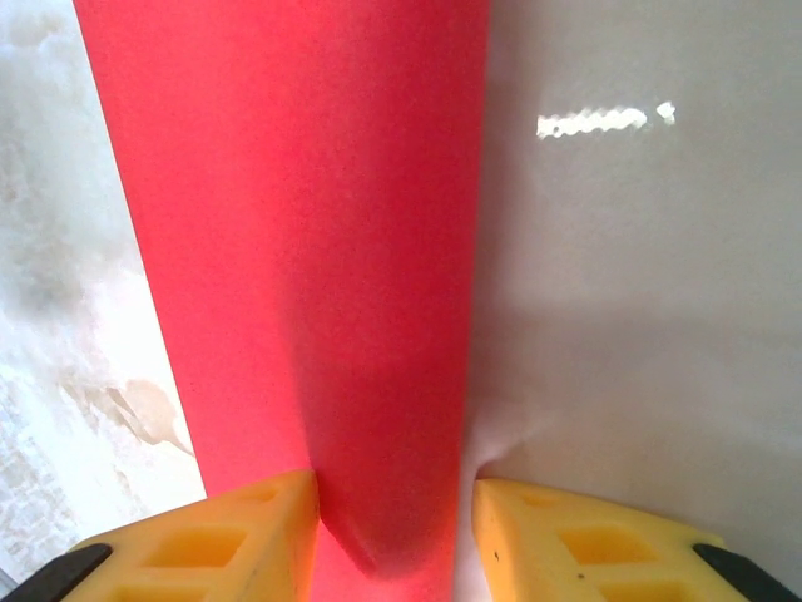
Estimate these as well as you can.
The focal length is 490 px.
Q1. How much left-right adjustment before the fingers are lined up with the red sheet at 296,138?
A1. 15 mm to the left, more or less.

